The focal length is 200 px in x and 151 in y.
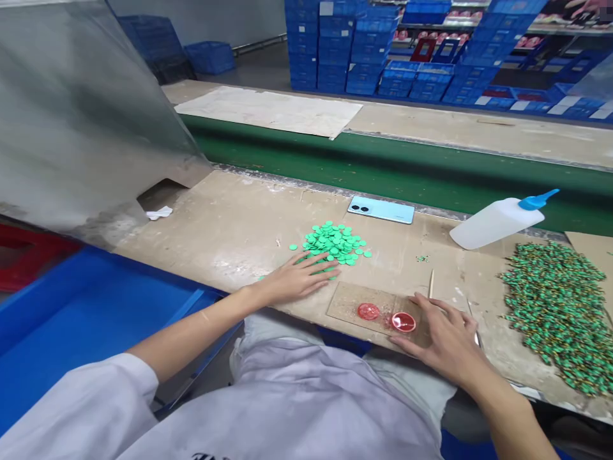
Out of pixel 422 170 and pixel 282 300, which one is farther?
pixel 422 170

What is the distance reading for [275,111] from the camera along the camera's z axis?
0.899 metres

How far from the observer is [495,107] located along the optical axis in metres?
2.221

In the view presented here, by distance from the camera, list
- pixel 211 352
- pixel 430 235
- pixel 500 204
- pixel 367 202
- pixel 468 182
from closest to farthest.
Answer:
1. pixel 500 204
2. pixel 430 235
3. pixel 367 202
4. pixel 468 182
5. pixel 211 352

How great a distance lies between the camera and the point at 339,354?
0.449 metres

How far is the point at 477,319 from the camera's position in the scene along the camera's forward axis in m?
0.353

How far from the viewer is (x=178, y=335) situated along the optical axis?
29.0cm

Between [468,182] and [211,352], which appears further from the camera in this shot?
[211,352]

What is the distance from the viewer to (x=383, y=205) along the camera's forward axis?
20.58 inches

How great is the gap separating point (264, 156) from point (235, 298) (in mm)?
600

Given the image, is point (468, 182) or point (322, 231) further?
point (468, 182)

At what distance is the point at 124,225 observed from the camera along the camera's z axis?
0.496 metres

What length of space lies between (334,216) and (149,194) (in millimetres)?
535

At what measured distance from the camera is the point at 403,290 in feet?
1.266

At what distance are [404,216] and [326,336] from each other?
48.6cm

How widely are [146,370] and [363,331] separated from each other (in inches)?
12.31

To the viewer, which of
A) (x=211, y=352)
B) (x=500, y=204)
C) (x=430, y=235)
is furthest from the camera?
(x=211, y=352)

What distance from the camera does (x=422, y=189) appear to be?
1.856 ft

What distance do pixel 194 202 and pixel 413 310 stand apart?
629mm

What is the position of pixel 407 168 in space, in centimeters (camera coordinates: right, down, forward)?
(32.4, -26.0, 63.1)

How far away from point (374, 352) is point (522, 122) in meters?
1.309

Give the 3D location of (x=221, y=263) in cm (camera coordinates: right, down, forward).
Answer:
(-18.8, 9.8, 45.2)

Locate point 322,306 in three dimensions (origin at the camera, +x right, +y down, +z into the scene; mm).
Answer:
(32, 196, 382)
